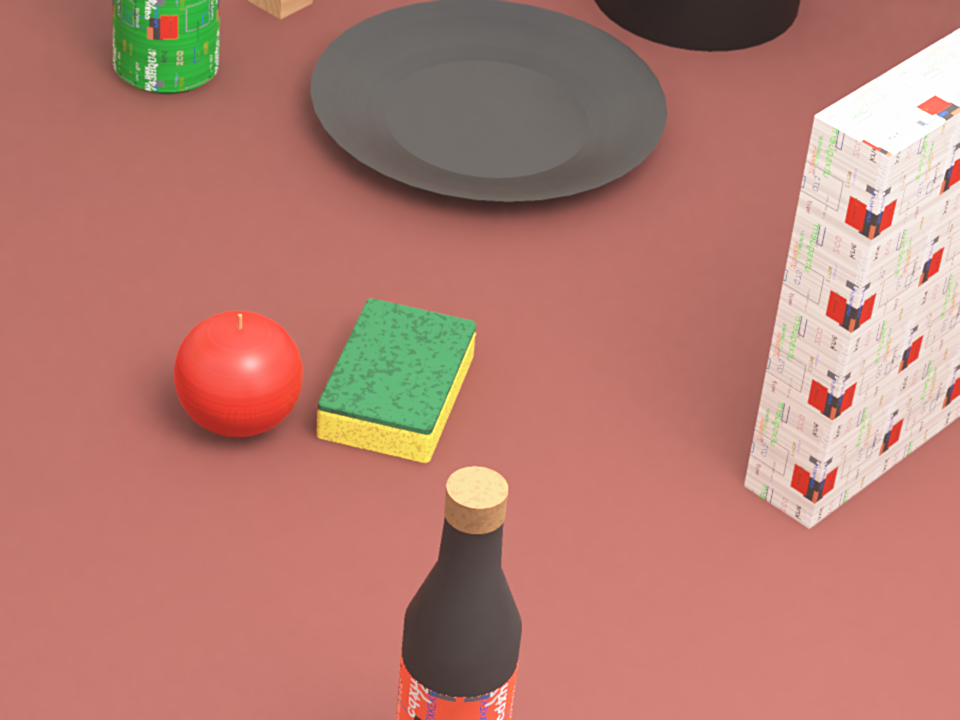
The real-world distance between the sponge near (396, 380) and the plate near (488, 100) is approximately 1.2 feet.
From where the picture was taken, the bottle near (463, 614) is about 4.3 feet away.
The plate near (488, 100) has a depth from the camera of 6.4 feet.
